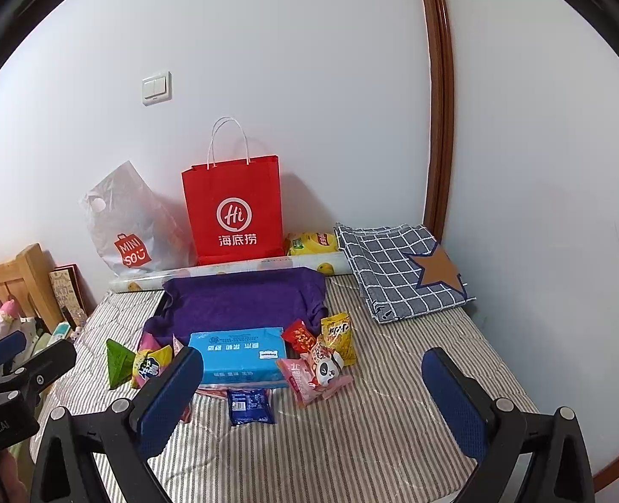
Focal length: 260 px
Operator: Tell me how far into the scene the panda packet near (x=326, y=368) sits, measured from the camera. A rough figure will do. Don't use digits.
Robot: twelve inches
Operator: camera to the checked cushion near (x=399, y=268) distance pls
A rough figure will do. Don't use digits.
Robot: twenty-three inches
Operator: Compute the norm of the vector from the panda packet near (x=326, y=368) to the checked cushion near (x=399, y=268). A rough figure will do. Don't use digits.
Robot: fourteen inches
Operator: What depth would a depth sensor at the camera report for pixel (x=216, y=228)? A rough figure will do. Don't use digits.
Robot: twenty-four inches
Operator: Camera-to-pixel (x=387, y=473) range? A rough figure will do. Don't use digits.
Robot: nine inches
Operator: pixel (x=272, y=164) or pixel (x=319, y=343) nearer to camera
Robot: pixel (x=319, y=343)
Operator: distance camera pixel (x=328, y=206)
A rough figure will do. Don't use digits.
Robot: twenty-nine inches
Operator: For this image, is pixel (x=307, y=250) less than 20 inches away from the camera? (Y/N)
Robot: N
